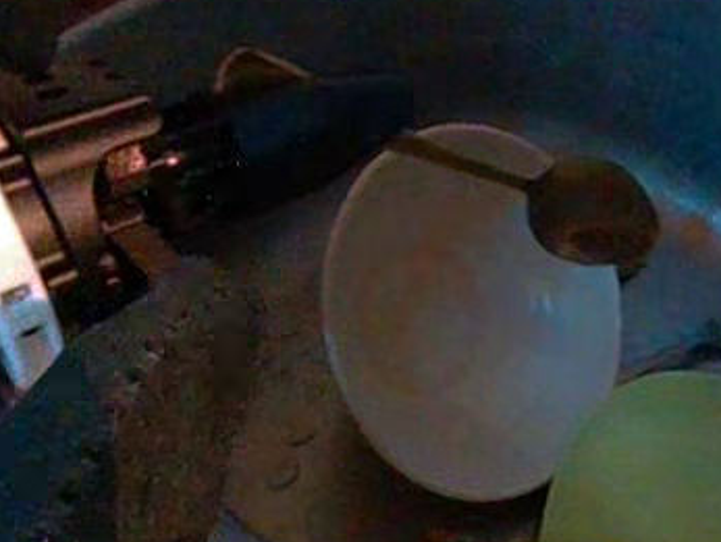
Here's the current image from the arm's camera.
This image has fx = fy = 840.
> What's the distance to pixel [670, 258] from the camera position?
Maybe 45.6 cm.
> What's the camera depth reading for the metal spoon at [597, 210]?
Around 30.4 cm.
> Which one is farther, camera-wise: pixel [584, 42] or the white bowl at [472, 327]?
It would be pixel [584, 42].
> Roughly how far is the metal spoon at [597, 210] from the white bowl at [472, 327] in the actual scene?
Looks like 10.1 cm.
